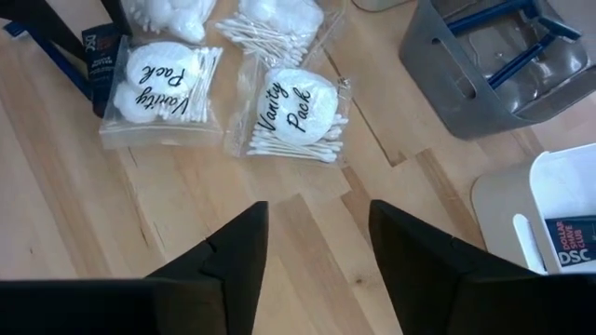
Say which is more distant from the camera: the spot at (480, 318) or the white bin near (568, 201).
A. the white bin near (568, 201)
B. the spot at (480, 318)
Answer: A
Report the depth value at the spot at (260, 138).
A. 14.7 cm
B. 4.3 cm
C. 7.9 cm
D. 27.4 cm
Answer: D
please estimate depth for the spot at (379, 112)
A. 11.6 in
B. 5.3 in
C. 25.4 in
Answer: A
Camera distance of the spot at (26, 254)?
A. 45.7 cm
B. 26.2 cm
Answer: B
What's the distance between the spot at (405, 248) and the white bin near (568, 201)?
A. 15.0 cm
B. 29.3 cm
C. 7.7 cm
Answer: B
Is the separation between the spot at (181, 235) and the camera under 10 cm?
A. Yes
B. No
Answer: B
